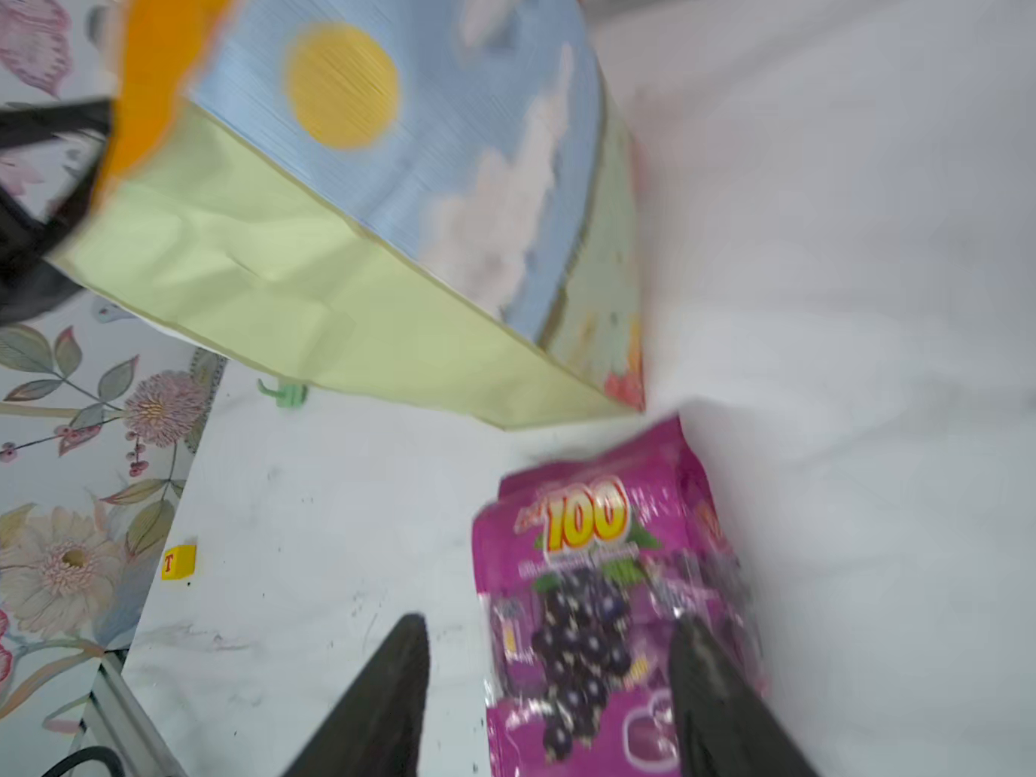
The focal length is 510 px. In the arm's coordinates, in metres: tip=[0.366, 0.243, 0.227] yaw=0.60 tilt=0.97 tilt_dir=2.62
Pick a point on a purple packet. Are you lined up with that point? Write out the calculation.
Purple packet: pixel (599, 545)
Spot straight below the gripper: (758, 590)
Offset right in the picture: about -0.062 m
Offset up in the picture: about 0.022 m
Picture right, in the arm's axes = (cos(yaw), sin(yaw)) = (cos(0.60), sin(0.60)) = (0.825, 0.565)
Picture up, in the arm's axes = (-sin(yaw), cos(yaw)) = (-0.565, 0.825)
Move = offset right * picture right + offset up * picture up = -0.062 * (0.825, 0.565) + 0.022 * (-0.565, 0.825) = (-0.064, -0.017) m
New position = tip + move = (0.366, 0.243) + (-0.064, -0.017) = (0.302, 0.226) m
Distance to move = sqrt((-0.064)^2 + (-0.017)^2) = 0.066 m
Lined up (within 0.02 m)? 0.066 >= 0.02, so no
